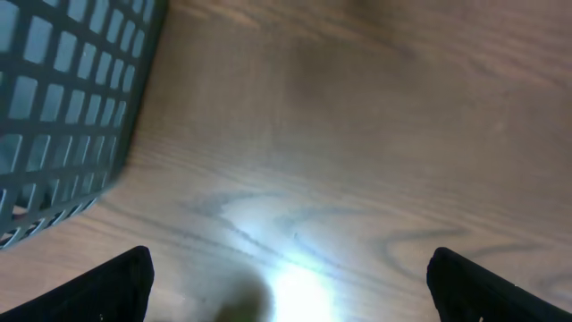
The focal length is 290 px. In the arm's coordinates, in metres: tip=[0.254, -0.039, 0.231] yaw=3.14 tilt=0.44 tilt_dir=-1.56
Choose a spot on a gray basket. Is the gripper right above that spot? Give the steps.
Gray basket: at (62, 106)
Where the gripper would land: (288, 187)
Error right in the image: about -0.165 m
Error up in the image: about 0.071 m
Image right, in the arm's axes = (cos(yaw), sin(yaw)) = (cos(3.14), sin(3.14)) = (-1.000, 0.002)
Image up, in the arm's axes = (-sin(yaw), cos(yaw)) = (-0.002, -1.000)
Move = error right * image right + error up * image up = -0.165 * (-1.000, 0.002) + 0.071 * (-0.002, -1.000) = (0.165, -0.071) m
Target = tip + move = (0.254, -0.039) + (0.165, -0.071) = (0.419, -0.110) m
Length of the move = sqrt(0.165^2 + (-0.071)^2) = 0.180 m
Lined up (within 0.02 m)? 0.180 >= 0.02, so no
